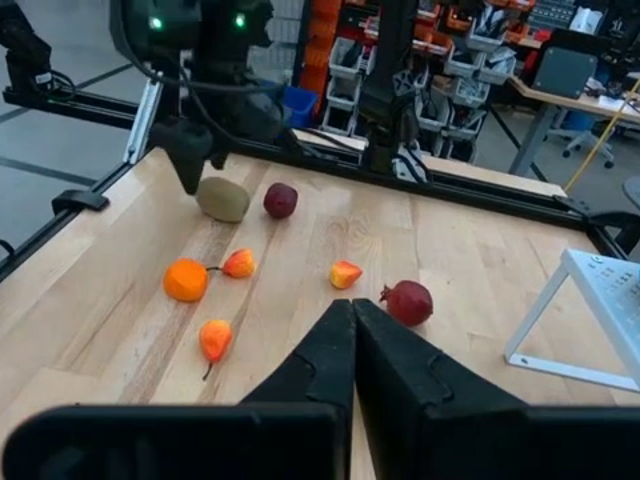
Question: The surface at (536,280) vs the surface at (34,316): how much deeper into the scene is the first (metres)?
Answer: 0.21m

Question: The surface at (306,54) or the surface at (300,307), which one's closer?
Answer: the surface at (300,307)

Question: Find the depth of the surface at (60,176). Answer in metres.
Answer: 2.06m

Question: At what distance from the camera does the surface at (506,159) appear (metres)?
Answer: 3.29m

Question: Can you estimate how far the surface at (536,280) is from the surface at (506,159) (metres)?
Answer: 3.00m

